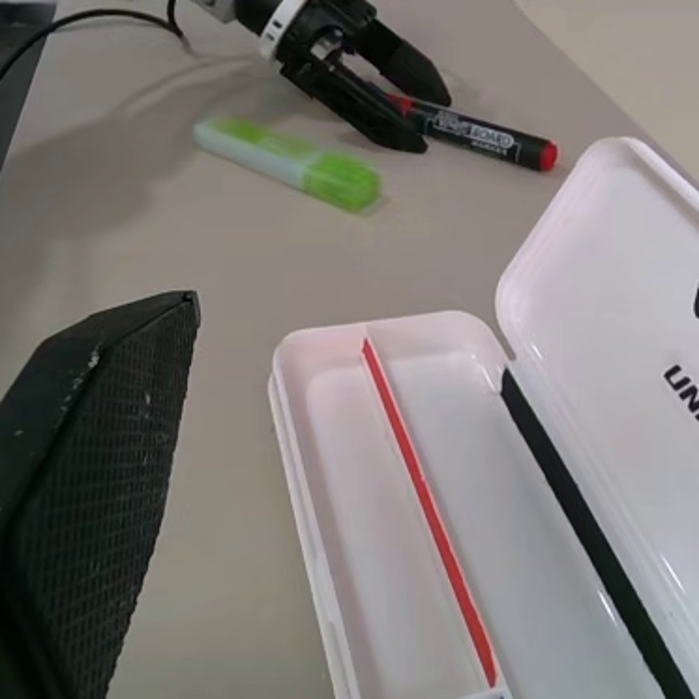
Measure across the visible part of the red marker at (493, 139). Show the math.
Physical size ~ 9.2 cm
Edges: (403, 111), (555, 159)
Size in the image = sqrt((555 - 403)**2 + (159 - 111)**2) = 159 px
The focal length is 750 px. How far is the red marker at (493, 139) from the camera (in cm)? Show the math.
Distance from the camera = focal length * physical size / size in the image = 750 * 9.2 / 159 = 43.4 cm
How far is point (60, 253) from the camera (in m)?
0.325
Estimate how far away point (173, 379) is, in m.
0.092
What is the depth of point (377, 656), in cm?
20.3
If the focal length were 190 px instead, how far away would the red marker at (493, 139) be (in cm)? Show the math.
Distance from the camera = focal length * physical size / size in the image = 190 * 9.2 / 159 = 11.0 cm
